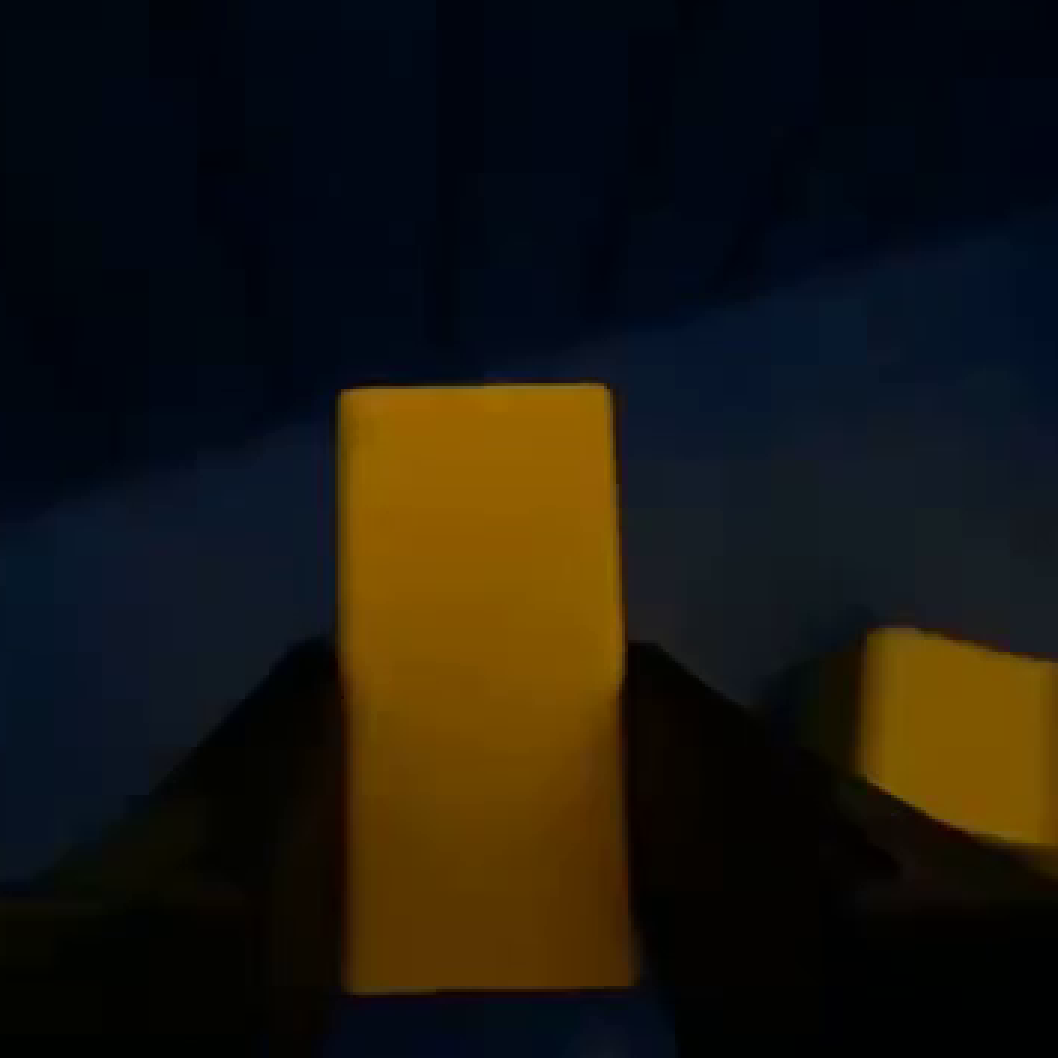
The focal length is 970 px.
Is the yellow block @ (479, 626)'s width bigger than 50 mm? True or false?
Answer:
false
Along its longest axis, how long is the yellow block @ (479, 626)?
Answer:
56 mm
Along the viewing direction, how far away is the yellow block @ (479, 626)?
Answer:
93 mm
